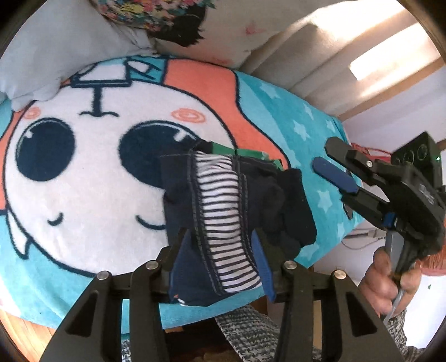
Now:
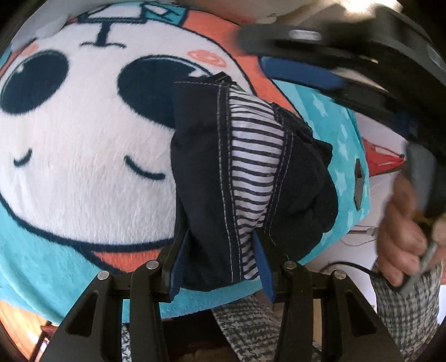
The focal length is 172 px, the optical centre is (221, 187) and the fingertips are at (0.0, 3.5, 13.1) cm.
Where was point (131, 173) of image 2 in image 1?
[142, 227]
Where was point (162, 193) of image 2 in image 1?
[164, 239]
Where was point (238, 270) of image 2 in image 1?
[221, 287]
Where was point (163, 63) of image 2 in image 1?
[152, 129]
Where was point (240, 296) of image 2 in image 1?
[235, 307]
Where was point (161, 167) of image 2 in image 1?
[162, 220]
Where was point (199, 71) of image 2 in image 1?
[183, 132]
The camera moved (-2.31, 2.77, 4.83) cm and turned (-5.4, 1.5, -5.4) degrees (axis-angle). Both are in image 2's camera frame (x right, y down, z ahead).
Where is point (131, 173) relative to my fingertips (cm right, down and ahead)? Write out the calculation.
Same point in image 1: (142, 227)
Lens distortion: too large to triangulate
Depth by eye ≈ 11.1 cm
Right of the camera ≈ -6.4 cm
Down from the camera ≈ -1.0 cm
From the fingertips = (right, down, depth) - fingertips = (-6.4, -1.0, 11.1) - (0.0, 3.5, 13.1) = (-6.4, -4.5, -2.0) cm
Between the fingers? no
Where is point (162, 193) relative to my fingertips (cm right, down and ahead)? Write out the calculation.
Same point in image 1: (164, 239)
Lens distortion: too large to triangulate
Depth by eye ≈ 12.1 cm
Right of the camera ≈ -4.3 cm
Down from the camera ≈ 0.5 cm
From the fingertips = (right, down, depth) - fingertips = (-4.3, 0.5, 12.1) - (0.0, 3.5, 13.1) = (-4.3, -3.0, -1.0) cm
Between the fingers? no
